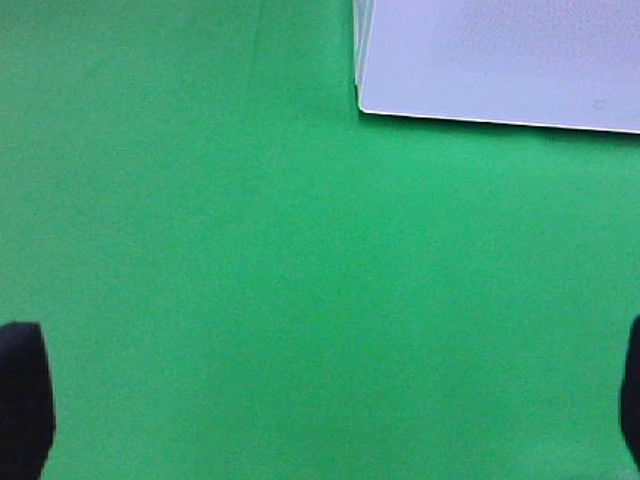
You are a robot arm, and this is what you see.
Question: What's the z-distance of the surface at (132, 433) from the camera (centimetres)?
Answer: around 38.8 centimetres

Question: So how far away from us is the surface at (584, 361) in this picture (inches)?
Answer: around 16.8 inches

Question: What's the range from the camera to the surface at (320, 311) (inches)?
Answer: around 17.3 inches

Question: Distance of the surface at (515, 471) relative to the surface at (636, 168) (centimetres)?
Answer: around 26.0 centimetres

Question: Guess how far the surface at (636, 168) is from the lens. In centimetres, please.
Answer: around 52.9 centimetres

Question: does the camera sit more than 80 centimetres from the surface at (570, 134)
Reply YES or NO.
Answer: NO

